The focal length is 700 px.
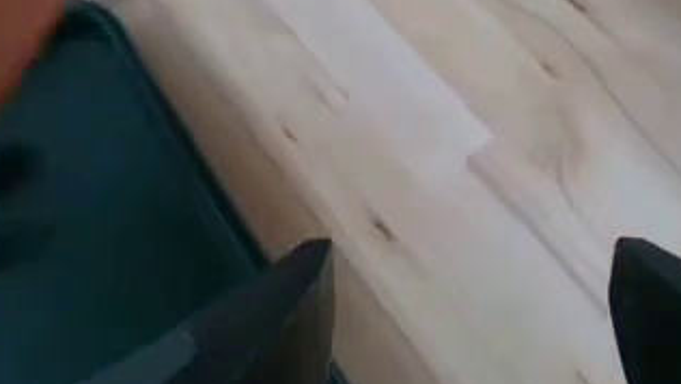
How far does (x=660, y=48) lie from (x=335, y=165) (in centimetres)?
17.7

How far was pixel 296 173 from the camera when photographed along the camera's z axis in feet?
1.242

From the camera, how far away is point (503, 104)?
1.163ft

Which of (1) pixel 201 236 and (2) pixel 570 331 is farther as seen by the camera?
(1) pixel 201 236

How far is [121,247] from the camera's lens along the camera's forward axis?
0.396m

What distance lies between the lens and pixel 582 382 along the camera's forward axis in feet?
0.997

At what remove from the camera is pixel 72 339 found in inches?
15.28

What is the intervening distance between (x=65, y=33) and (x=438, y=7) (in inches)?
9.43

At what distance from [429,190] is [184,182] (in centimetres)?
13.8

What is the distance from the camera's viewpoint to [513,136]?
347 millimetres

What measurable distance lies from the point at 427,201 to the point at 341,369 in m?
0.091

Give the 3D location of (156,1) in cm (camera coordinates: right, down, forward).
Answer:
(-11.5, -12.1, 44.6)

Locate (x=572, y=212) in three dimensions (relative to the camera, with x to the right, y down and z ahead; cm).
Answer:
(11.1, 1.0, 32.7)

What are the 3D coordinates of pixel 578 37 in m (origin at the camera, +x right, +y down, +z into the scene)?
(0.125, -0.080, 0.352)

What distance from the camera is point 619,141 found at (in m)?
0.330

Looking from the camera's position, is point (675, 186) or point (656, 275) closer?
point (656, 275)

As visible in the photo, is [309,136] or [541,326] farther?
[309,136]

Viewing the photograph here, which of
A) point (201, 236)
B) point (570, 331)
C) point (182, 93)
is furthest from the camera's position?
point (182, 93)

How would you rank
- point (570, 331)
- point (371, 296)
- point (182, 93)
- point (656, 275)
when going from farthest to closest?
1. point (182, 93)
2. point (371, 296)
3. point (570, 331)
4. point (656, 275)

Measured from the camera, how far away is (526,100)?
1.150 ft

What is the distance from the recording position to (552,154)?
1.110 ft

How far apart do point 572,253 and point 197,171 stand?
0.199 m

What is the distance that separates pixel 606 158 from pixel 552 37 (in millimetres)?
73
